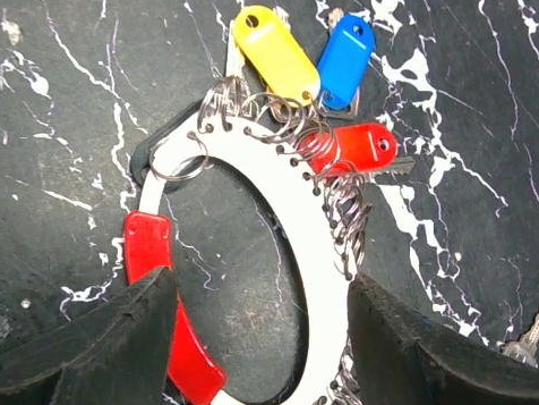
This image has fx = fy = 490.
Operator: To grab the blue tag at <344, 59> from the side while staying clear of the key at <524, 345>, approach from its left or right side, camera's view? Format: JSON
Robot: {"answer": "left"}
Operator: Suppose I rotate this shot 90° counterclockwise to make it portrait. Will the red segment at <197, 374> sit higher or lower in the frame than the key at <524, 345>? Format: JSON
Robot: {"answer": "lower"}
Operator: With the camera looking straight north, which compass direction, west or east, leads from the red segment toward the blue tag at <344, 59>? Format: JSON
Robot: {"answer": "east"}
